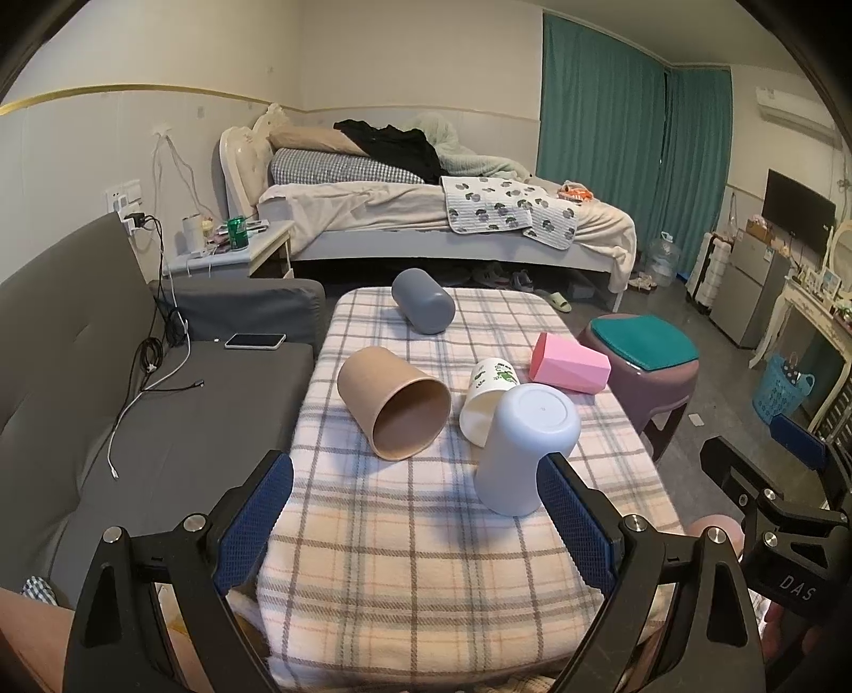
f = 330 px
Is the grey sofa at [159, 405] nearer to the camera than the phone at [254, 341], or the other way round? grey sofa
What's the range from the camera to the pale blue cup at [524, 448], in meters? 0.213
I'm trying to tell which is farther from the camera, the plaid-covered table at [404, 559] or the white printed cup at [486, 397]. white printed cup
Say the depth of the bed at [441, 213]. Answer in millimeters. 1394
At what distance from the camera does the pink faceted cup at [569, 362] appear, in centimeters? 36.0
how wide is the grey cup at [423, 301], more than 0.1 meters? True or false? False
